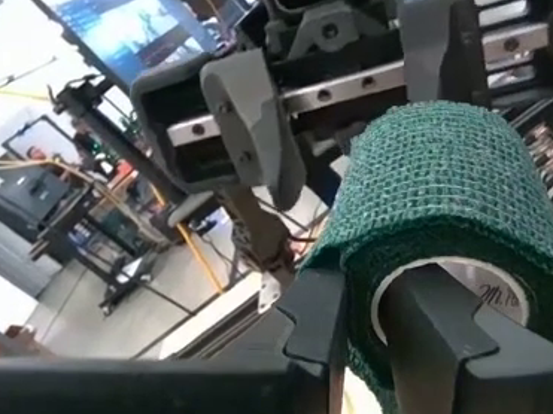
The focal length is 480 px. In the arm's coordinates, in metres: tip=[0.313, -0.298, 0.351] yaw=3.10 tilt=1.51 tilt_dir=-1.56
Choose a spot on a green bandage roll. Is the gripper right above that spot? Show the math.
Green bandage roll: at (449, 231)
Spot straight below the gripper: (369, 265)
Error right in the picture ~ 0.022 m
Error up in the picture ~ -0.015 m (measured parallel to the ground, though from here the point appears above the landing spot)
Picture right, in the arm's axes = (cos(yaw), sin(yaw)) = (cos(3.10), sin(3.10)) = (-0.999, 0.042)
Picture up, in the arm's axes = (-sin(yaw), cos(yaw)) = (-0.042, -0.999)
Move = error right * picture right + error up * picture up = 0.022 * (-0.999, 0.042) + (-0.015) * (-0.042, -0.999) = (-0.021, 0.016) m
Target = tip + move = (0.313, -0.298) + (-0.021, 0.016) = (0.292, -0.282) m
Length of the move = sqrt((-0.021)**2 + 0.016**2) = 0.026 m
Lined up (within 0.02 m)? 0.026 >= 0.02, so no
